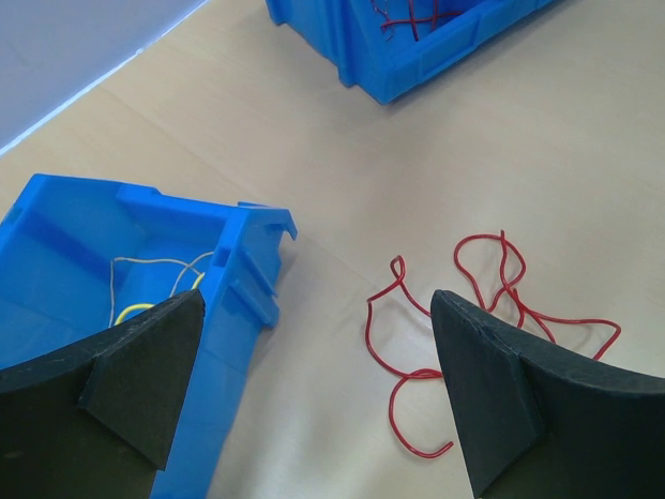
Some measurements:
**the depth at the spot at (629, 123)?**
36.4 centimeters

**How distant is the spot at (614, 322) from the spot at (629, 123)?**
19.1 centimeters

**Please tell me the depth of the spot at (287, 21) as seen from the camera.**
47.3 centimeters

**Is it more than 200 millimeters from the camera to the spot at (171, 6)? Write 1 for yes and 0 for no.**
1

